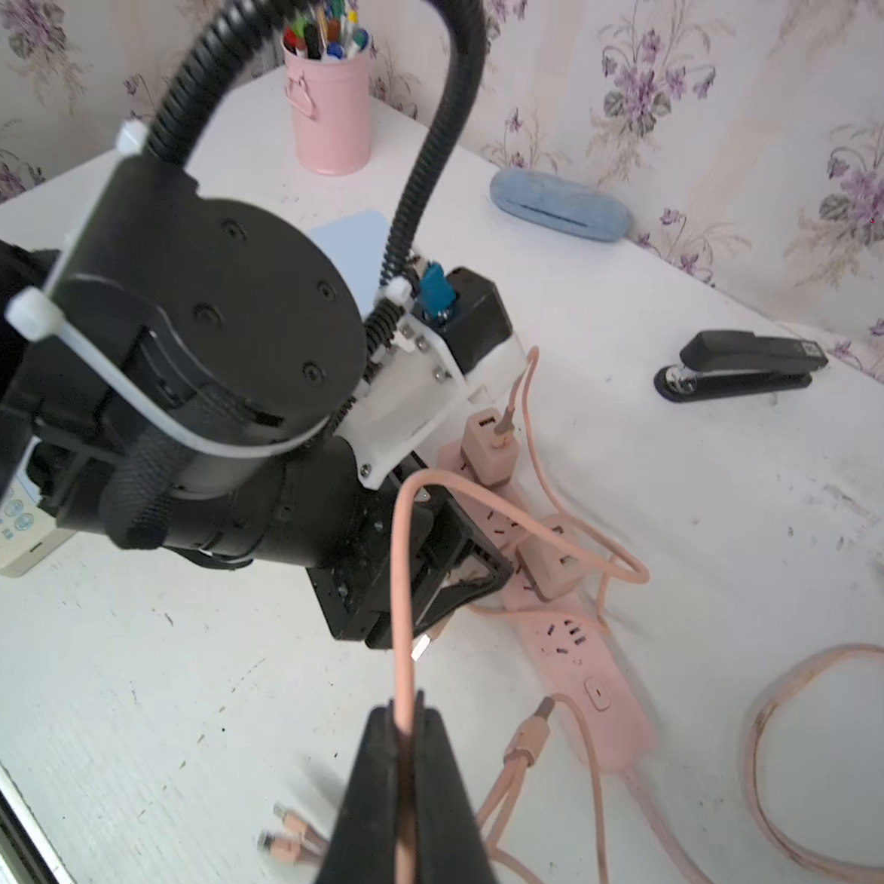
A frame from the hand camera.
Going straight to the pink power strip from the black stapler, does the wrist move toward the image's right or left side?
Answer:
left
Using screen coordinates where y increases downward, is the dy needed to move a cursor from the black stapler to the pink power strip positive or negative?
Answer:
positive
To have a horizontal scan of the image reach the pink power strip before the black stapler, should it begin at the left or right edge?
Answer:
left
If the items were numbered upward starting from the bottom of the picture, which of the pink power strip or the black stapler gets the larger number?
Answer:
the black stapler
